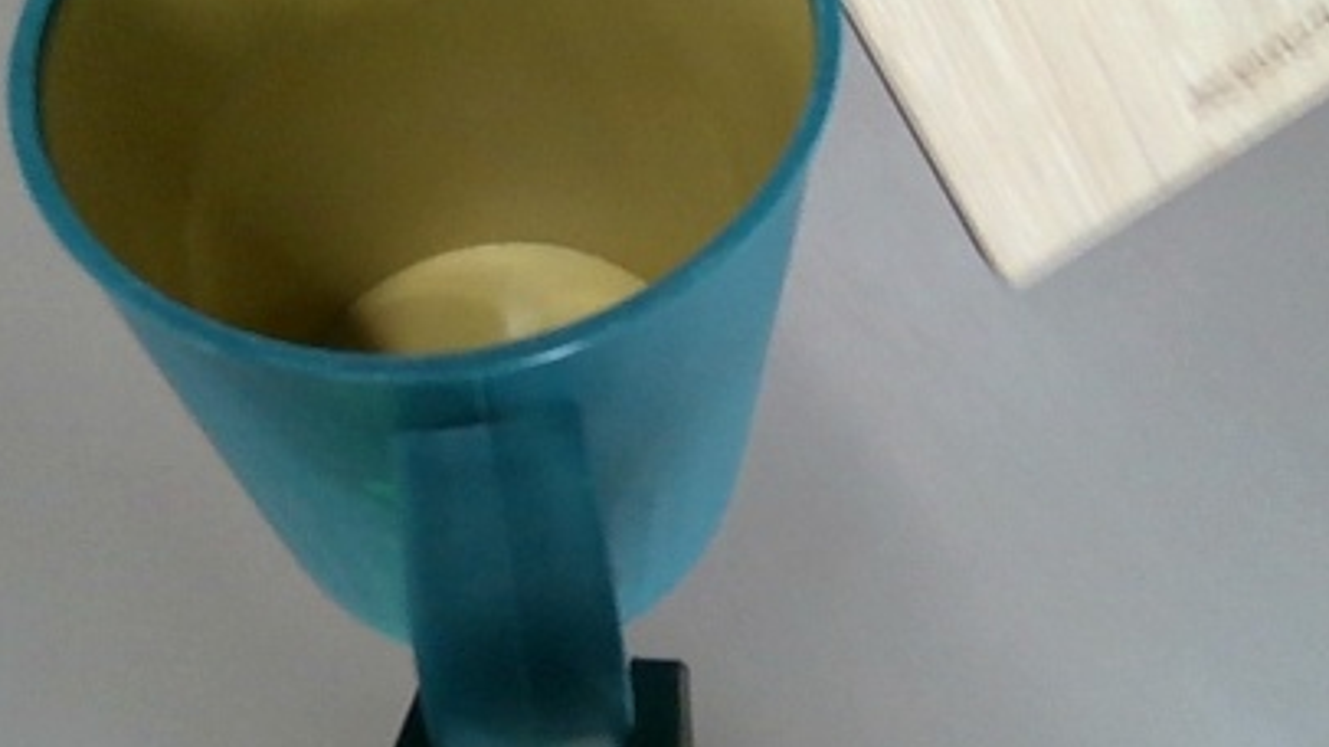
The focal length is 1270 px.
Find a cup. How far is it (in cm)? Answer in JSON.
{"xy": [420, 83], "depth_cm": 18.3}
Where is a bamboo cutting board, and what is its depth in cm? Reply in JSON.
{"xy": [1068, 90], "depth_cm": 44.0}
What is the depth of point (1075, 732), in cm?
56.6
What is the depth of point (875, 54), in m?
0.429
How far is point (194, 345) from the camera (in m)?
0.114
